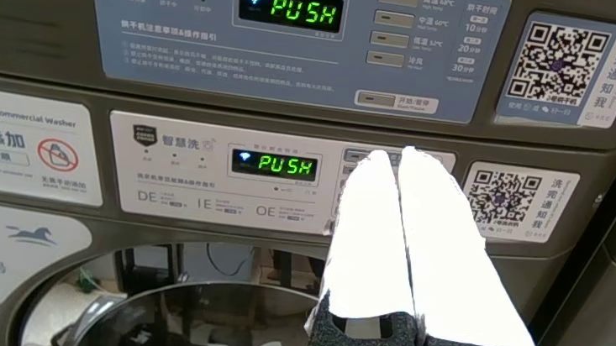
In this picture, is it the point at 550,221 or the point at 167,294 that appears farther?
the point at 167,294

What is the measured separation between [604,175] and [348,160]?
235 millimetres

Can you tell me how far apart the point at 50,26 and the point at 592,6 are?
381 millimetres

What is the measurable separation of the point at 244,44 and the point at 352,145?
11.7cm

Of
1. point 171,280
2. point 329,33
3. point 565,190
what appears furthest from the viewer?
point 171,280

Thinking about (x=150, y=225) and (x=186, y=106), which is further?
(x=150, y=225)

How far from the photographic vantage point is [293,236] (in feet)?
1.68

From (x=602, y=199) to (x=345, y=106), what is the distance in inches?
11.00

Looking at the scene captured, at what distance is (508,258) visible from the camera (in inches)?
20.96

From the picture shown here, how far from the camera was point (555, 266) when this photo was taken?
21.72 inches

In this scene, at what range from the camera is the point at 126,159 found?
18.41 inches

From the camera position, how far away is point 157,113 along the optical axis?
0.44 meters

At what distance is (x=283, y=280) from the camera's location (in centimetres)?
56.7

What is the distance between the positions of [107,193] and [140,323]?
200 mm

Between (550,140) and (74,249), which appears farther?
(74,249)

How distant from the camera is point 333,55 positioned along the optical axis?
0.40m

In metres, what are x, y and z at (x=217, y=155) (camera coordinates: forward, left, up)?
(0.459, 0.074, 0.014)

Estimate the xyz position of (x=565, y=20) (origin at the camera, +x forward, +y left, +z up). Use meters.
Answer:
(0.380, -0.184, 0.109)

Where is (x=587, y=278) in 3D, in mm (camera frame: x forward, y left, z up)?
(575, -307, -116)

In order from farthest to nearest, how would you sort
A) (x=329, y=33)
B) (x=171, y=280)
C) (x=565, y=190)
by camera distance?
1. (x=171, y=280)
2. (x=565, y=190)
3. (x=329, y=33)

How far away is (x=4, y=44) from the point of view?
1.356 ft

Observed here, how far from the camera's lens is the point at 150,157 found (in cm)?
46.5

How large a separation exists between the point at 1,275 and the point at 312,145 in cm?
36.3
